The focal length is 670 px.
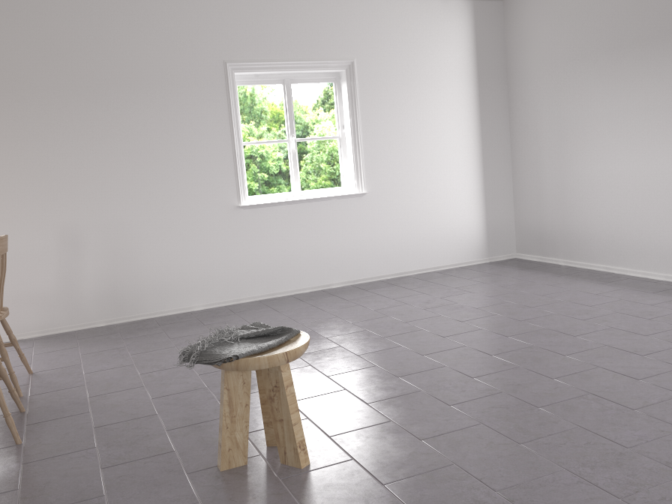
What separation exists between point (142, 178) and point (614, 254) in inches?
161

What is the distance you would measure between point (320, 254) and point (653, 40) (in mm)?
3264

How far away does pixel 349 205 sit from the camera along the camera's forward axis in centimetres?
623

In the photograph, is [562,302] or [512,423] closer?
[512,423]

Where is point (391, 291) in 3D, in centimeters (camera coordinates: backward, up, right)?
(-584, -35, 48)

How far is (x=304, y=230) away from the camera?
6.08 meters

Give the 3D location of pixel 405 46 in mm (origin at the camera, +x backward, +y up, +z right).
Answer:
(-6308, 1956, 662)

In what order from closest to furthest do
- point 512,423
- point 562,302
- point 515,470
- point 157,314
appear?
point 515,470 → point 512,423 → point 562,302 → point 157,314

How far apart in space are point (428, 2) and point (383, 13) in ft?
1.67

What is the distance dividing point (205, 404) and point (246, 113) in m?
3.28

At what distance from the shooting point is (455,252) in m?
6.74

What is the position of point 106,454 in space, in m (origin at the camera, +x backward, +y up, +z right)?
(-2.88, -0.87, -0.99)

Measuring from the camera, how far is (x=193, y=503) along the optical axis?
239cm

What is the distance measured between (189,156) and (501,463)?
396cm

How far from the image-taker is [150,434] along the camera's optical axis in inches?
121

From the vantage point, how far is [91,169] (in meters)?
5.31

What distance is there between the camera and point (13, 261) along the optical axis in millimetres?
5152

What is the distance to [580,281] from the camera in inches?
219

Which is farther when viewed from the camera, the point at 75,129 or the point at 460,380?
the point at 75,129

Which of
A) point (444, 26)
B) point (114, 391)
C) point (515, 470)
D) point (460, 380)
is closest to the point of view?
point (515, 470)

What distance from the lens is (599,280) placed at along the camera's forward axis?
5.56 meters

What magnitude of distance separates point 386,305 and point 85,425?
264cm
